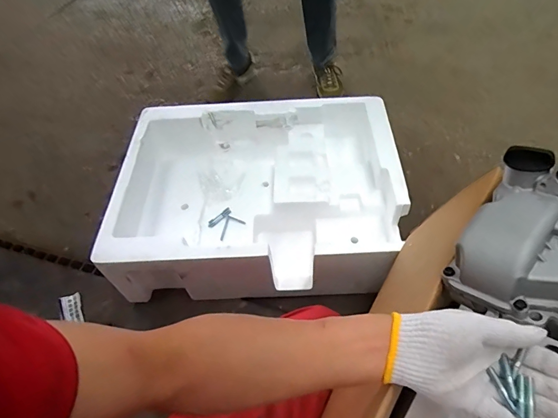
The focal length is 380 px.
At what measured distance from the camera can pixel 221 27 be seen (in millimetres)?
1321

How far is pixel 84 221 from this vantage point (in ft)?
3.900

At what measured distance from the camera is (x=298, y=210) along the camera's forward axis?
100.7 centimetres

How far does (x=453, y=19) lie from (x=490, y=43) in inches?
8.71

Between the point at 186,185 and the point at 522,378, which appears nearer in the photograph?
the point at 522,378

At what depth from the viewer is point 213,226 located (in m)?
1.014

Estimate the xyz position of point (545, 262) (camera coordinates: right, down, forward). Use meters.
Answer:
(0.292, 0.059, 0.405)

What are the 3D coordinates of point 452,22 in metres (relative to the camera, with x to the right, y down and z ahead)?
(0.789, -0.850, 1.695)

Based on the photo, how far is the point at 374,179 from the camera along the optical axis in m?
1.010

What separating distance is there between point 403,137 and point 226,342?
1147mm

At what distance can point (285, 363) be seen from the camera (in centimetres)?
38.0

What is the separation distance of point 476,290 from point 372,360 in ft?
0.507

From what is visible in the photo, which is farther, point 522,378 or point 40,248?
point 40,248

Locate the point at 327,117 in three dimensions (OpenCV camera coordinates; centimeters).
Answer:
(14.7, -27.7, 114.4)

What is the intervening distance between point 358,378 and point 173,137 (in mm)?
926

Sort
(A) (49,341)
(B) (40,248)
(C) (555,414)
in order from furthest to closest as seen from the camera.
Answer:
(B) (40,248) > (C) (555,414) > (A) (49,341)

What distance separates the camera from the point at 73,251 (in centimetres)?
118.3

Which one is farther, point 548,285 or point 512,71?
point 512,71

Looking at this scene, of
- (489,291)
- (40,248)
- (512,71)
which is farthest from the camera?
(512,71)

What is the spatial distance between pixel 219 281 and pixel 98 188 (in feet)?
2.442

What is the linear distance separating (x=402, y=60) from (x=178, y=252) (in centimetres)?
132.2

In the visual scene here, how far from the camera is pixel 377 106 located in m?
1.109

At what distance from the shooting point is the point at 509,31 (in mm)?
1610
